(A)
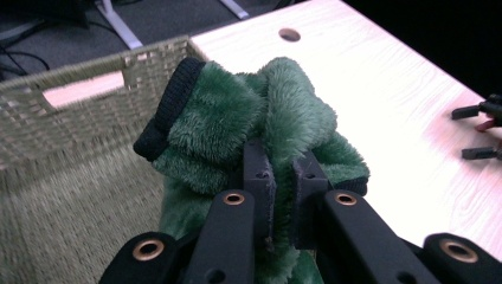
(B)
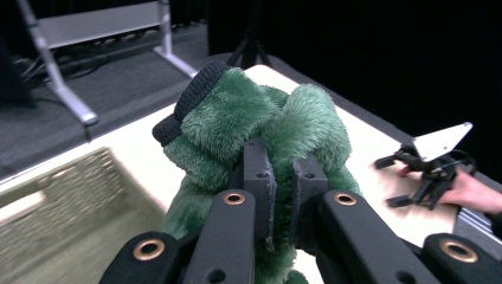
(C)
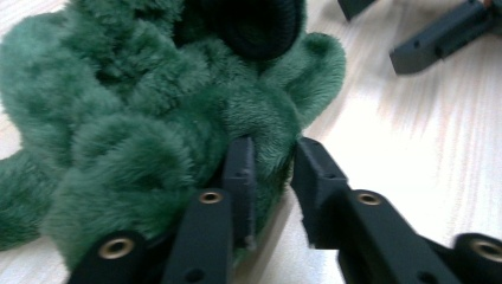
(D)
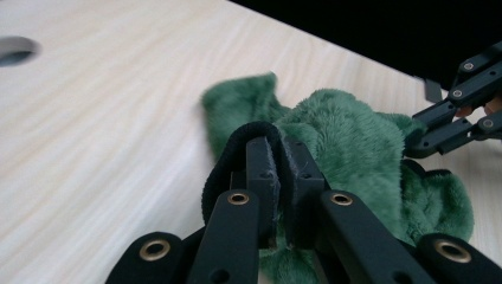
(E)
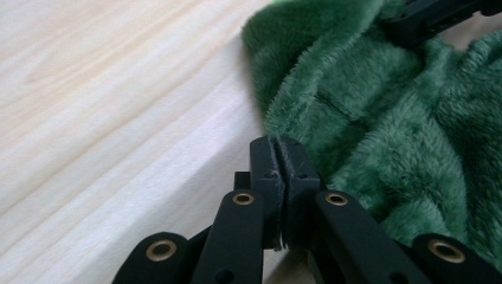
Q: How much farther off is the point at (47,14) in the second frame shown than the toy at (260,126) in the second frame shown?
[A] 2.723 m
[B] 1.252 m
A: B
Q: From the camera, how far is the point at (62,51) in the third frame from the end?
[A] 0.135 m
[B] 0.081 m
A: B
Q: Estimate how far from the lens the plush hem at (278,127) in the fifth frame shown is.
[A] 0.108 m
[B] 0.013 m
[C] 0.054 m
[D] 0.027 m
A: A
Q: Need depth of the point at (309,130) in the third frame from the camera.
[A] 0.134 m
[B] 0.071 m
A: A
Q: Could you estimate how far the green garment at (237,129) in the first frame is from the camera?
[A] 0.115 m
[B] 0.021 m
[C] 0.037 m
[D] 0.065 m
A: A
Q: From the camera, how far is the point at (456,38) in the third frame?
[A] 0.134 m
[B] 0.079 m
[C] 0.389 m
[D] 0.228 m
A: A
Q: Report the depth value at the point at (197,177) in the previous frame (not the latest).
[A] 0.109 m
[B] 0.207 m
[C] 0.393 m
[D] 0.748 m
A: B
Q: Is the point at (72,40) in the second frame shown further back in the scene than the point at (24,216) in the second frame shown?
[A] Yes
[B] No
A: A
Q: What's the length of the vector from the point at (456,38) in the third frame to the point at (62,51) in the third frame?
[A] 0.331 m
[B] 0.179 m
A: B
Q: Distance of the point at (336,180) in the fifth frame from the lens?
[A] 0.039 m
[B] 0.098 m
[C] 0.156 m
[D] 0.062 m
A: B
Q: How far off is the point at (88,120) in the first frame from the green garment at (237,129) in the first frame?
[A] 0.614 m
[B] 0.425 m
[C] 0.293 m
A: C
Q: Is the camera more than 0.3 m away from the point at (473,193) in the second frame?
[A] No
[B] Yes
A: B
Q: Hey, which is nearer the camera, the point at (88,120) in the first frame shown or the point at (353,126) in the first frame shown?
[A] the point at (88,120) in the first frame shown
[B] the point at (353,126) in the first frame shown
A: A
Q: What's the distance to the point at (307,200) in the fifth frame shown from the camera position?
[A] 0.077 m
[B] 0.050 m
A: A
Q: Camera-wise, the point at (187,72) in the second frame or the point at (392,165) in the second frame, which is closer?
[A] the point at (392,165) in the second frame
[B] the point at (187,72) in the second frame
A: A
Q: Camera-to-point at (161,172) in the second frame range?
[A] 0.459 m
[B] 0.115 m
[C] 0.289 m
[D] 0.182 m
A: A
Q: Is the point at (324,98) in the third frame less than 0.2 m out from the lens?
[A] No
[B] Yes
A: B
